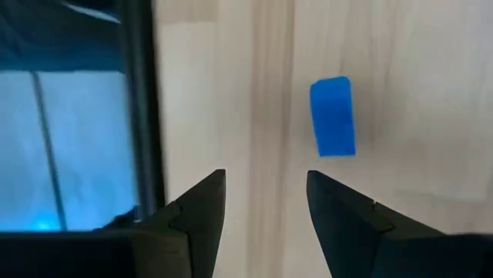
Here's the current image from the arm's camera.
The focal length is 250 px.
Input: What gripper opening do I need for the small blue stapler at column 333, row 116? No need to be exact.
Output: 0.02 meters
